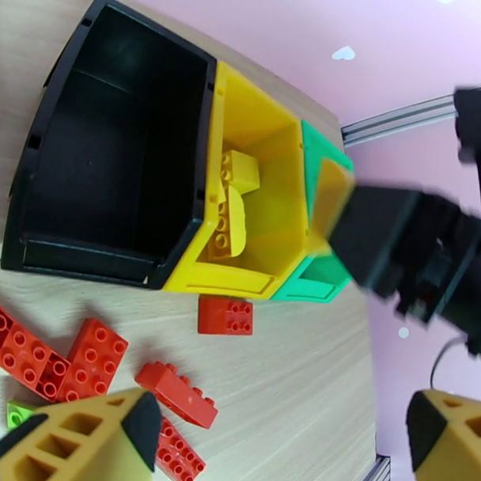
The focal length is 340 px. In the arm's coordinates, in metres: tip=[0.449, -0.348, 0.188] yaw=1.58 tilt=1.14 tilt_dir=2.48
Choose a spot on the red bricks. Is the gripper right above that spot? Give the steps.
Red bricks: pixel (25, 348)
Where the gripper would land: (90, 365)
Gap right in the image ≈ -0.048 m
Gap up in the image ≈ 0.004 m
Image right, in the arm's axes = (cos(yaw), sin(yaw)) = (cos(1.58), sin(1.58)) = (-0.009, 1.000)
Image up, in the arm's axes = (-sin(yaw), cos(yaw)) = (-1.000, -0.009)
Move = gap right * image right + gap up * image up = -0.048 * (-0.009, 1.000) + 0.004 * (-1.000, -0.009) = (-0.004, -0.048) m
Goal = tip + move = (0.449, -0.348) + (-0.004, -0.048) = (0.445, -0.396) m
Distance to move = sqrt((-0.004)^2 + (-0.048)^2) = 0.048 m
Lined up (within 0.02 m)? 0.048 >= 0.02, so no
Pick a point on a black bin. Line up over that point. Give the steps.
Black bin: pixel (81, 253)
Where the gripper would land: (90, 365)
Gap right in the image ≈ -0.022 m
Gap up in the image ≈ 0.066 m
Image right, in the arm's axes = (cos(yaw), sin(yaw)) = (cos(1.58), sin(1.58)) = (-0.009, 1.000)
Image up, in the arm's axes = (-sin(yaw), cos(yaw)) = (-1.000, -0.009)
Move = gap right * image right + gap up * image up = -0.022 * (-0.009, 1.000) + 0.066 * (-1.000, -0.009) = (-0.066, -0.023) m
Goal = tip + move = (0.449, -0.348) + (-0.066, -0.023) = (0.383, -0.371) m
Distance to move = sqrt((-0.066)^2 + (-0.023)^2) = 0.070 m
Already lined up (within 0.02 m)? 0.070 >= 0.02, so no
